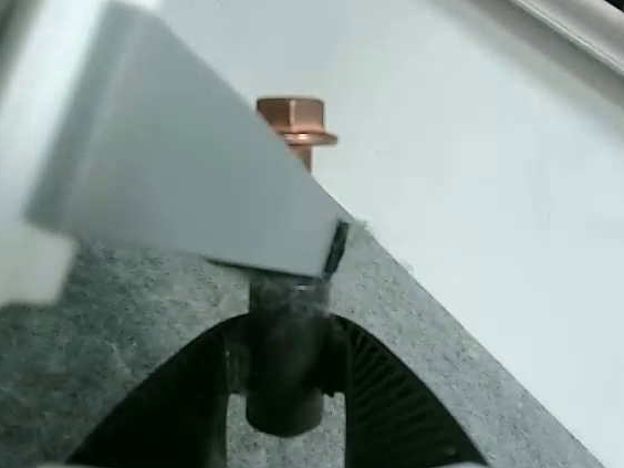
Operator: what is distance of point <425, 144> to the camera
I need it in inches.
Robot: 18.2
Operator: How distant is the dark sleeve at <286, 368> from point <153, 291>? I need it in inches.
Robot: 7.4
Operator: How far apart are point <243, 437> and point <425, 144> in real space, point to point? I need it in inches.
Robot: 12.6
